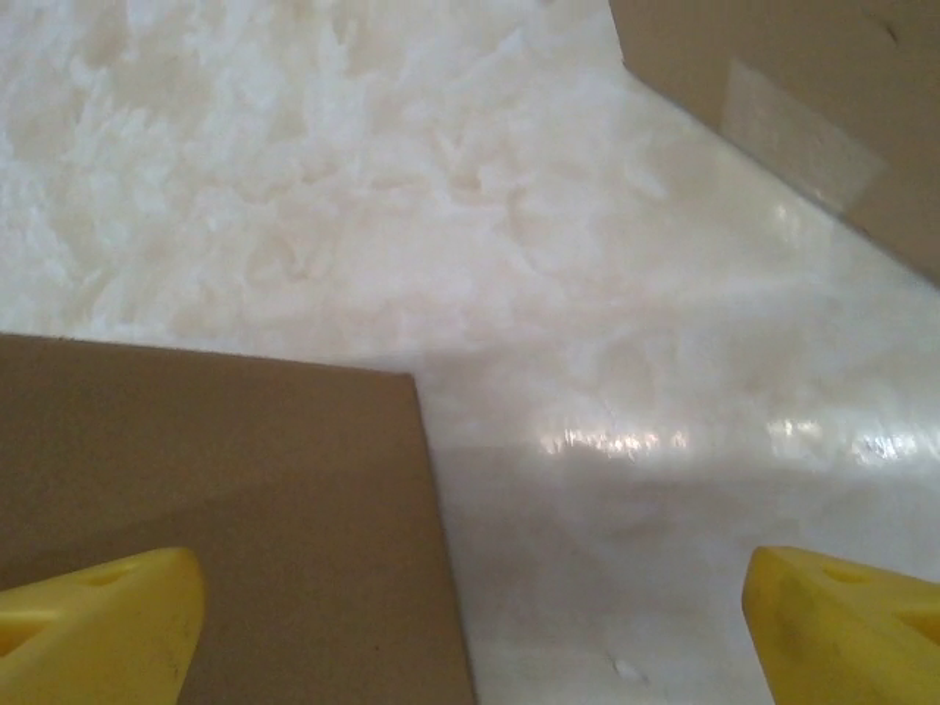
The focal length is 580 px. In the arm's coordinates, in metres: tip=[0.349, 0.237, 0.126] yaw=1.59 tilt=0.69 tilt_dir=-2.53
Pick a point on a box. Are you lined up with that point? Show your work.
Box: pixel (824, 88)
Where the gripper would land if it went straight down: (611, 494)
Gap right in the image ≈ 0.062 m
Gap up in the image ≈ 0.098 m
Image right, in the arm's axes = (cos(yaw), sin(yaw)) = (cos(1.59), sin(1.59)) = (-0.019, 1.000)
Image up, in the arm's axes = (-sin(yaw), cos(yaw)) = (-1.000, -0.019)
Move = gap right · image right + gap up · image up = 0.062 · (-0.019, 1.000) + 0.098 · (-1.000, -0.019) = (-0.099, 0.060) m
Target = tip + move = (0.349, 0.237) + (-0.099, 0.060) = (0.250, 0.297) m
Distance to move = √((-0.099)² + 0.060²) = 0.116 m
Lined up (within 0.02 m)? 0.116 ≥ 0.02, so no
